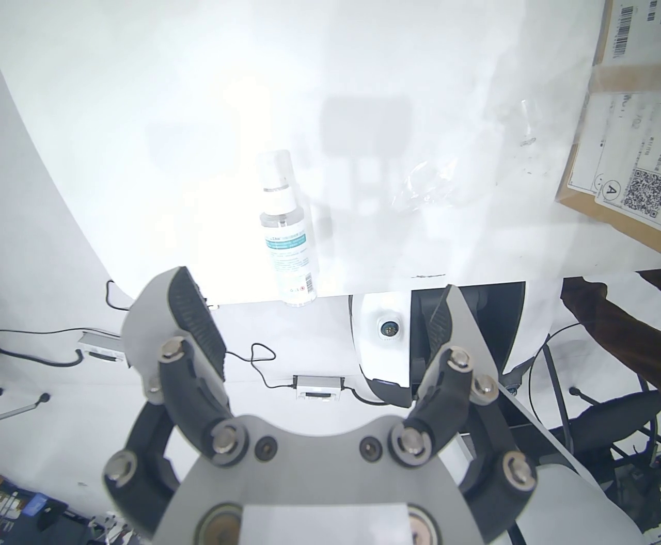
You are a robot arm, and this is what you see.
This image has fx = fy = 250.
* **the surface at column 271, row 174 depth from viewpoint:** 191mm
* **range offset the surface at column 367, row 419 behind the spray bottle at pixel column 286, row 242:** 1310mm
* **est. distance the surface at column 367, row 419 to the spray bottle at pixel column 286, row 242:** 1644mm
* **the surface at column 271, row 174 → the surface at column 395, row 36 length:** 130mm
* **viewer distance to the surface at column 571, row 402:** 1454mm
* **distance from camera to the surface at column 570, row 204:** 207mm
